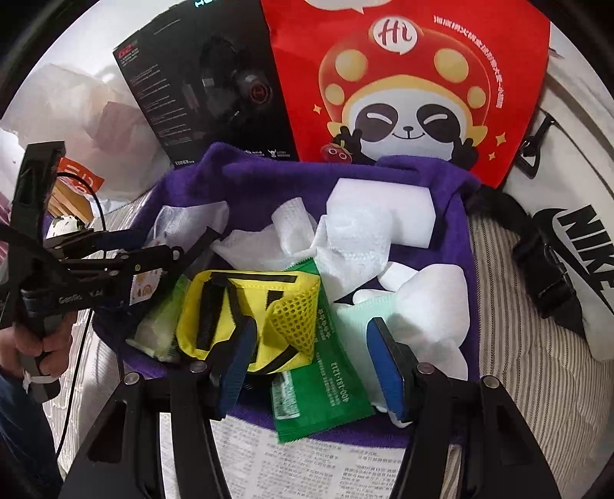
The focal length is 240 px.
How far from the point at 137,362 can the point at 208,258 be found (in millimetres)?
114

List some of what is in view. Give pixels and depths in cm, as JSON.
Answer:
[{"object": "yellow pouch", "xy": [261, 301], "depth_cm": 15.5}, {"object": "white foam block", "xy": [412, 214], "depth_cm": 16.2}, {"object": "purple towel", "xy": [253, 180], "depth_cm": 22.4}, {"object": "red panda bag", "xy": [403, 84], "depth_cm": 13.7}, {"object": "green wipes packet", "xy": [318, 368], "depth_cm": 13.0}]

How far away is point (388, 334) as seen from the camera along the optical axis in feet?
0.32

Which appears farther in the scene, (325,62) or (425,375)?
(325,62)

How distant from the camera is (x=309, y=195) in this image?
0.22m

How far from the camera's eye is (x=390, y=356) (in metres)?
0.08

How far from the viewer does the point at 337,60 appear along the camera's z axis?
137 mm

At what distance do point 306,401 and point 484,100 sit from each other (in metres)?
0.25

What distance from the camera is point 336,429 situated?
10.5cm

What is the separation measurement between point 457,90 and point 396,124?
0.06 m

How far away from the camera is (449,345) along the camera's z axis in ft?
0.33

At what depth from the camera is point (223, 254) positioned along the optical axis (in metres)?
0.19

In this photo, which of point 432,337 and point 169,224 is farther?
point 169,224

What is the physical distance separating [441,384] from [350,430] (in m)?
0.07

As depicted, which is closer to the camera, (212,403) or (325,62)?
(212,403)

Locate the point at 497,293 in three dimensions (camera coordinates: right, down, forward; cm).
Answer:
(16.3, 2.9, 16.0)

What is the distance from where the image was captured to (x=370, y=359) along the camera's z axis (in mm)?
128

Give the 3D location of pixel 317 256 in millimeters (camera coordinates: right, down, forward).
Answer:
(4, -3, 179)
